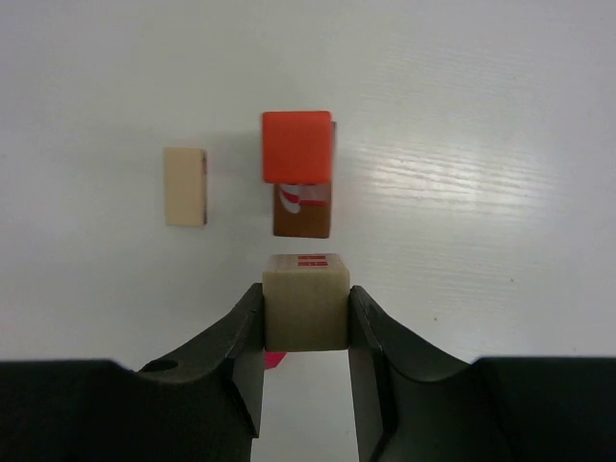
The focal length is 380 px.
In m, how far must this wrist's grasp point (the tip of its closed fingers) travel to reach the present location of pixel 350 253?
0.155

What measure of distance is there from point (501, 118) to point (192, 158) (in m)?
0.232

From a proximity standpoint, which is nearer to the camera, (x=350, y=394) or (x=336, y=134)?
(x=336, y=134)

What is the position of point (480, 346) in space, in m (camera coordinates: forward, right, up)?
(0.304, 0.134, -0.090)

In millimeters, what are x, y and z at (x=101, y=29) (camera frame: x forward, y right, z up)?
(287, -164, 158)

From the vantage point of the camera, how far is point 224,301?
12.36 inches

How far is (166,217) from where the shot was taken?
294 millimetres

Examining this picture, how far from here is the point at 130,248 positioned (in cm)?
31.2

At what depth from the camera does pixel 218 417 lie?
66 mm

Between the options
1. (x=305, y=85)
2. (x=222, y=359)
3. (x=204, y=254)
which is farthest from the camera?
(x=204, y=254)

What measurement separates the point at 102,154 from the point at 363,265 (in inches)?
8.94

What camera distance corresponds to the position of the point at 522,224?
288 mm

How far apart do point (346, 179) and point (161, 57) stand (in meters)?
0.170

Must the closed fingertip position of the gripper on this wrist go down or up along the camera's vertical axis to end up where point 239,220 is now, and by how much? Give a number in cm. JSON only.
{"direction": "up", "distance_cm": 3.3}

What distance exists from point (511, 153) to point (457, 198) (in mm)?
51

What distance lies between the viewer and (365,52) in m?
0.277

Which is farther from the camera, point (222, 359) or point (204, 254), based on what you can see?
point (204, 254)

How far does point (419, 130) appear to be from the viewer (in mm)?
283

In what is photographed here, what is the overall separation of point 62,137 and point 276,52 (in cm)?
18.6

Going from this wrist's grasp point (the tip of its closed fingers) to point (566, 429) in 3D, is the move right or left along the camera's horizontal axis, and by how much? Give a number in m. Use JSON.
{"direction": "right", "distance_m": 0.023}

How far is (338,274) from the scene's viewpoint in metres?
0.125

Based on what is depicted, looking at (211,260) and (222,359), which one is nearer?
(222,359)

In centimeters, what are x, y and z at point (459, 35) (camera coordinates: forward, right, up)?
(27.1, 10.4, 14.5)

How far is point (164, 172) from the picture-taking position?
30.0cm

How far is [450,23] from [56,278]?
375 millimetres

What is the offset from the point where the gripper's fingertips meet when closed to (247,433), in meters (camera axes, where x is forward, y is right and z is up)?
(-0.052, -0.014, -0.029)

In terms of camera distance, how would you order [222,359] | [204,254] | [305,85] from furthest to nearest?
[204,254] > [305,85] > [222,359]
